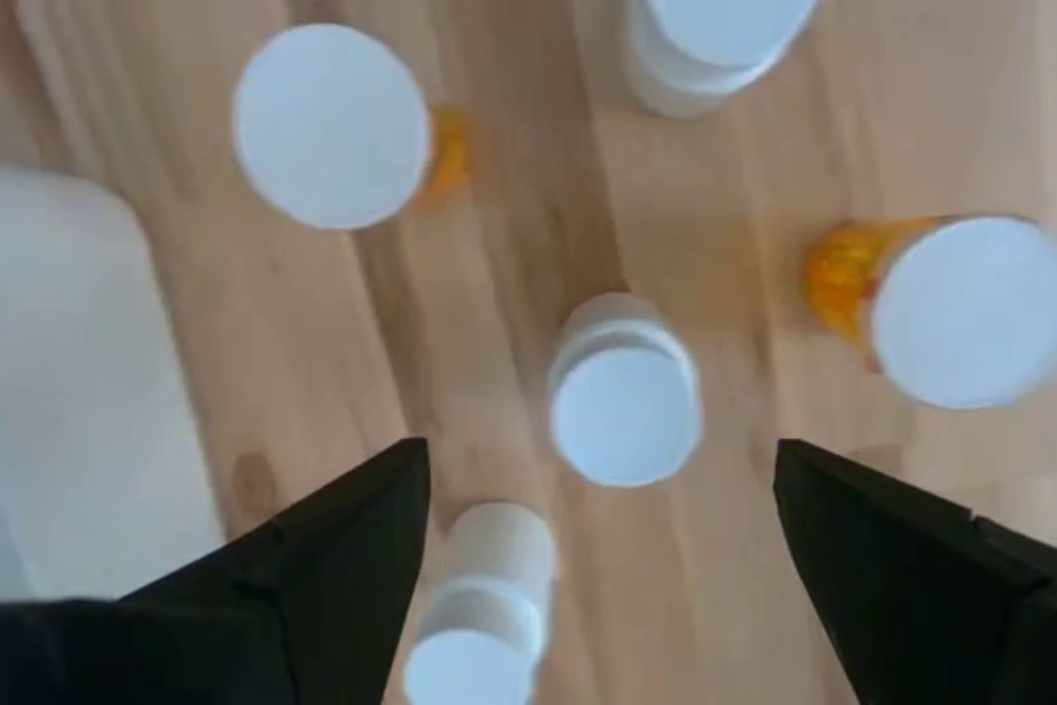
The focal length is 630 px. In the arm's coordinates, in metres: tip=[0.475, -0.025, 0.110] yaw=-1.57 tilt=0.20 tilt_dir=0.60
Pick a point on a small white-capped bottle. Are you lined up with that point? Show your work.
Small white-capped bottle: at (623, 402)
Spot straight below the gripper: (614, 398)
Gap right in the image ≈ 0.003 m
Gap up in the image ≈ -0.001 m
Image right, in the arm's axes = (cos(yaw), sin(yaw)) = (cos(-1.57), sin(-1.57)) = (0.001, -1.000)
Image up, in the arm's axes = (-sin(yaw), cos(yaw)) = (1.000, 0.001)
Move = gap right * image right + gap up * image up = 0.003 * (0.001, -1.000) + (-0.001) * (1.000, 0.001) = (-0.001, -0.003) m
New position = tip + move = (0.475, -0.025) + (-0.001, -0.003) = (0.474, -0.028) m
Length of the move = sqrt((-0.001)^2 + (-0.003)^2) = 0.003 m
Lined up (within 0.02 m)? 0.003 < 0.02, so yes
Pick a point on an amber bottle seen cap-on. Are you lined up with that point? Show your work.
Amber bottle seen cap-on: at (335, 128)
Spot straight below the gripper: (614, 398)
Gap right in the image ≈ -0.065 m
Gap up in the image ≈ 0.062 m
Image right, in the arm's axes = (cos(yaw), sin(yaw)) = (cos(-1.57), sin(-1.57)) = (0.001, -1.000)
Image up, in the arm's axes = (-sin(yaw), cos(yaw)) = (1.000, 0.001)
Move = gap right * image right + gap up * image up = -0.065 * (0.001, -1.000) + 0.062 * (1.000, 0.001) = (0.062, 0.065) m
New position = tip + move = (0.475, -0.025) + (0.062, 0.065) = (0.537, 0.040) m
Length of the move = sqrt(0.062^2 + 0.065^2) = 0.090 m
Lined up (within 0.02 m)? 0.090 >= 0.02, so no
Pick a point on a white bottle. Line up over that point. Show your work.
White bottle: at (472, 598)
Spot straight below the gripper: (614, 398)
Gap right in the image ≈ -0.039 m
Gap up in the image ≈ -0.065 m
Image right, in the arm's axes = (cos(yaw), sin(yaw)) = (cos(-1.57), sin(-1.57)) = (0.001, -1.000)
Image up, in the arm's axes = (-sin(yaw), cos(yaw)) = (1.000, 0.001)
Move = gap right * image right + gap up * image up = -0.039 * (0.001, -1.000) + (-0.065) * (1.000, 0.001) = (-0.065, 0.039) m
New position = tip + move = (0.475, -0.025) + (-0.065, 0.039) = (0.410, 0.014) m
Length of the move = sqrt((-0.065)^2 + 0.039^2) = 0.076 m
Lined up before the move (within 0.02 m)? 0.076 >= 0.02, so no
